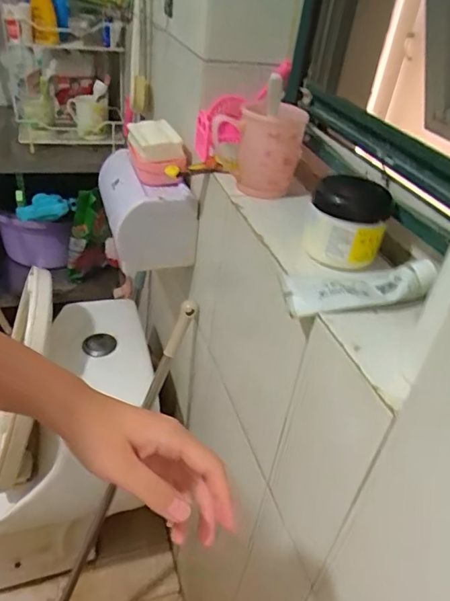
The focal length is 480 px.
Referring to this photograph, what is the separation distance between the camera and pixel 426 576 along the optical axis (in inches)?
13.42

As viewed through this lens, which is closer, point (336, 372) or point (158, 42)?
point (336, 372)

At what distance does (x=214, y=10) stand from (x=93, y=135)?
783 millimetres

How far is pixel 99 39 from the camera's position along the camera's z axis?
1179 mm

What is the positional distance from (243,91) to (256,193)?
0.139m

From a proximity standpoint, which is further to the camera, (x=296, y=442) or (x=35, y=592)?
(x=35, y=592)

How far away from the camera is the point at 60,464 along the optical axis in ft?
2.935

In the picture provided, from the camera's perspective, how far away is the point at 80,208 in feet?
4.173

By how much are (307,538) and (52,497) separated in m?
0.544

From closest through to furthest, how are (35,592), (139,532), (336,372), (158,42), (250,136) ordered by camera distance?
(336,372) < (250,136) < (158,42) < (35,592) < (139,532)

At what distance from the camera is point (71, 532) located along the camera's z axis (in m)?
1.198

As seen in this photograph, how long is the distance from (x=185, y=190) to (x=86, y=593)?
3.207 ft

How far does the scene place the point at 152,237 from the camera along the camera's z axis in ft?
2.396

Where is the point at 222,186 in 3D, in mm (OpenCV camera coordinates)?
(-3, -151, 636)

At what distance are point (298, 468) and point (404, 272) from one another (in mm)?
248

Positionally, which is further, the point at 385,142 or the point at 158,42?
the point at 158,42

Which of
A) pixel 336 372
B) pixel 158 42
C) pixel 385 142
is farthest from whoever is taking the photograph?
pixel 158 42

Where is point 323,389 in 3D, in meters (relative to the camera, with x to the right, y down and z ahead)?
(0.100, 0.090, 0.486)

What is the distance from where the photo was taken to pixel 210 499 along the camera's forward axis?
0.341 meters

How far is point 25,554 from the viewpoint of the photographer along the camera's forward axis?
1143mm

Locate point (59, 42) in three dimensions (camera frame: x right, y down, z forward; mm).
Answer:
(-382, -596, 1109)

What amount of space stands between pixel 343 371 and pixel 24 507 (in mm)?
720

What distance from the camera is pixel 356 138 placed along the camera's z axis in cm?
56.6
